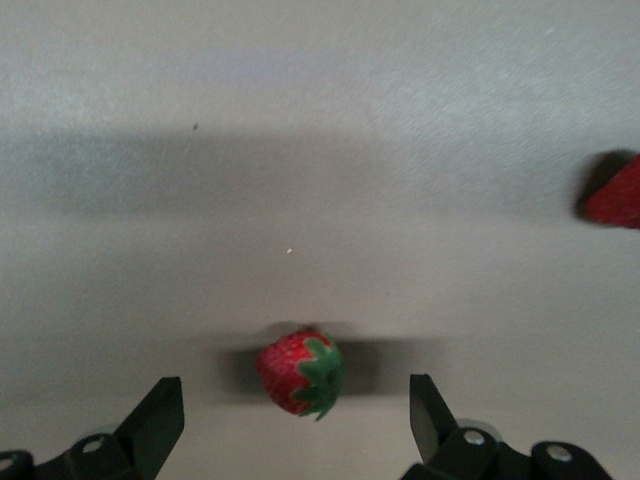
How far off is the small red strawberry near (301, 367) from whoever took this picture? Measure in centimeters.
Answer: 14.5 centimetres
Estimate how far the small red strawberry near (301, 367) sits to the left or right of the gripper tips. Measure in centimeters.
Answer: right by 0.3 centimetres
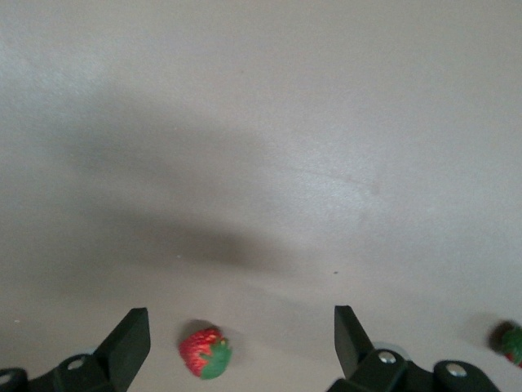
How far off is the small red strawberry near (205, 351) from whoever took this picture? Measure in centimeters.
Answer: 20.8 centimetres
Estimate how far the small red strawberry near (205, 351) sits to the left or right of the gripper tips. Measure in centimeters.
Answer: left by 2.7 centimetres
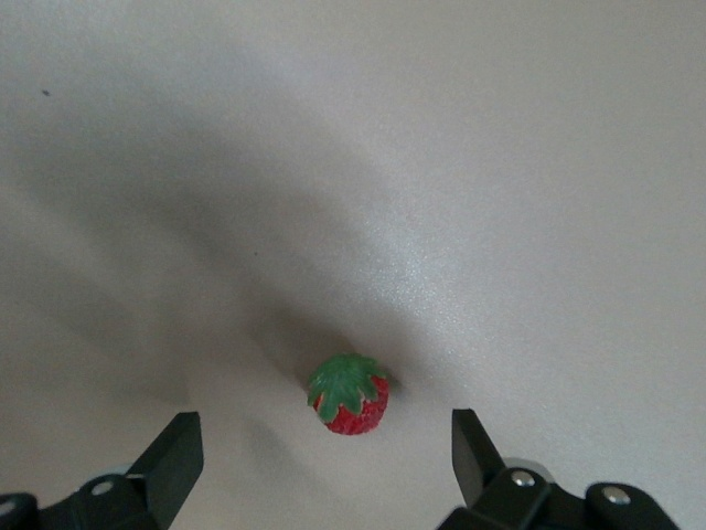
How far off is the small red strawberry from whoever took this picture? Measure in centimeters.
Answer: 16.2 centimetres
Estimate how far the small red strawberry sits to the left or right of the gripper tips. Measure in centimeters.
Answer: right by 0.8 centimetres
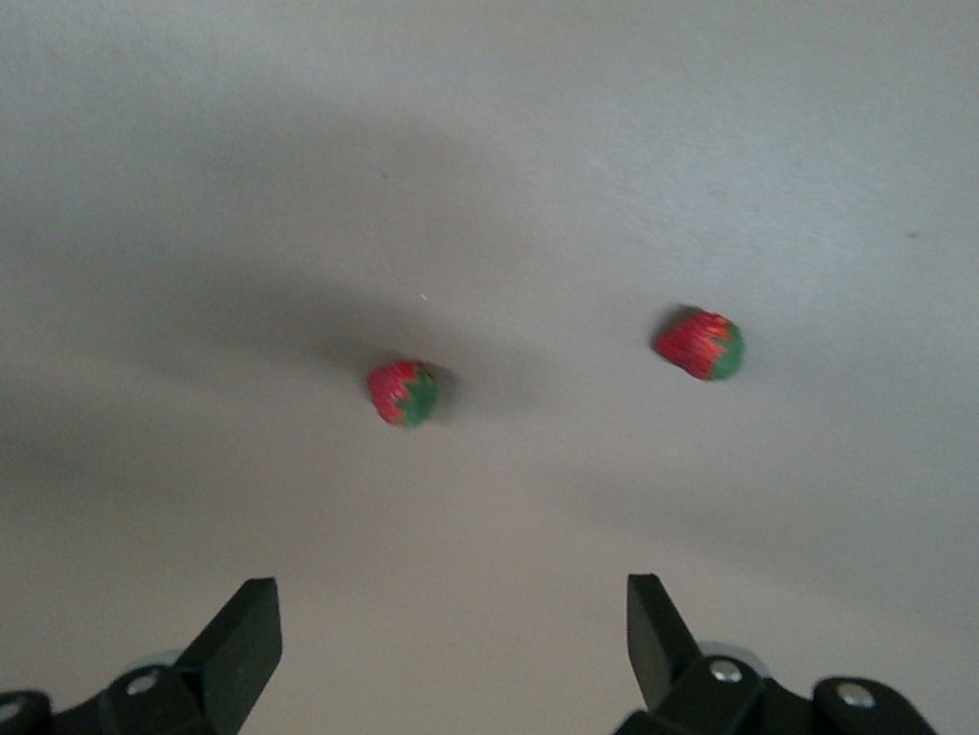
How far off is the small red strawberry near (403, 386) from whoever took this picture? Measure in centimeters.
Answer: 27.6 centimetres
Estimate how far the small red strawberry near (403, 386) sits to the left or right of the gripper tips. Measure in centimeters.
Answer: left by 3.0 centimetres
